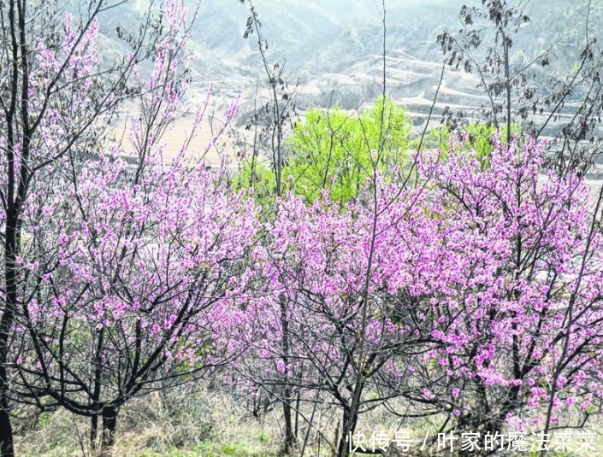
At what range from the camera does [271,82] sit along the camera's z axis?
7.50 m

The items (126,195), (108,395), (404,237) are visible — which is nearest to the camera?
(126,195)

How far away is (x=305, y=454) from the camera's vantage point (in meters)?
6.62

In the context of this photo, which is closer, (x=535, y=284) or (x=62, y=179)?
(x=535, y=284)

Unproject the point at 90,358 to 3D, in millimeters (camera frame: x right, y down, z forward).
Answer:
(-2393, 1472, 6012)

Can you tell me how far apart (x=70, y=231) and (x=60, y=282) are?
0.60 m

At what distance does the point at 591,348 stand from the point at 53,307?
18.2 ft

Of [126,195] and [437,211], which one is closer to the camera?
[126,195]

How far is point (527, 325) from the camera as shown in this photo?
17.5ft

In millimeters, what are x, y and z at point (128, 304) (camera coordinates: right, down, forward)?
(-1713, 755, 5262)

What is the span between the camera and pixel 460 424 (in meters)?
5.13

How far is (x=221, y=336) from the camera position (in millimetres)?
6691

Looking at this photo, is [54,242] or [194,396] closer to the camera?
[54,242]

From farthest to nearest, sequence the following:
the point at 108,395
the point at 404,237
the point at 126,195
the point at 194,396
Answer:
the point at 194,396
the point at 108,395
the point at 404,237
the point at 126,195

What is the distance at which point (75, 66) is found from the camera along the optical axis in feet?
17.9

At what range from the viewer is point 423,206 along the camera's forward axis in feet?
24.2

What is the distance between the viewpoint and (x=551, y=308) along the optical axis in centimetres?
568

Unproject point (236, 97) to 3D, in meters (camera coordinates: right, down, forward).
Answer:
(-0.77, -1.54, 6.25)

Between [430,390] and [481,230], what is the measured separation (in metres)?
1.87

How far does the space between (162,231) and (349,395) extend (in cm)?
379

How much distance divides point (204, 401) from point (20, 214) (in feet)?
17.8

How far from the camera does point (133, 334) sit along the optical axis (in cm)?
618

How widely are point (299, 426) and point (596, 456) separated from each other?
405 centimetres
